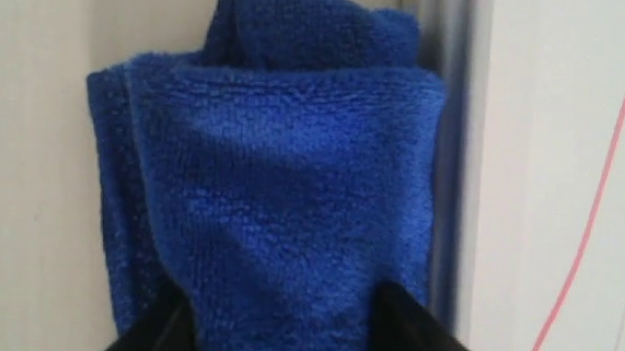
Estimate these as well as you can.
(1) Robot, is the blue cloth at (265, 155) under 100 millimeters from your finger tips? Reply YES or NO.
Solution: YES
